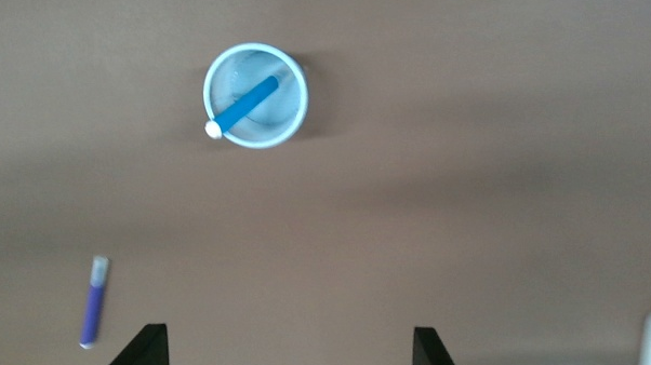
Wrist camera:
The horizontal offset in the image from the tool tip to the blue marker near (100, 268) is 26 cm to the left.
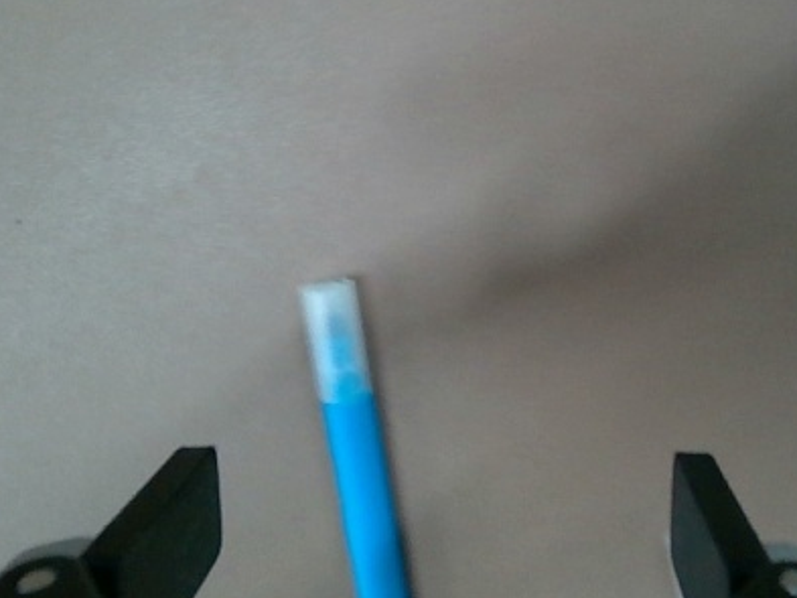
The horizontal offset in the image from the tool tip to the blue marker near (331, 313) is 4 cm to the left.
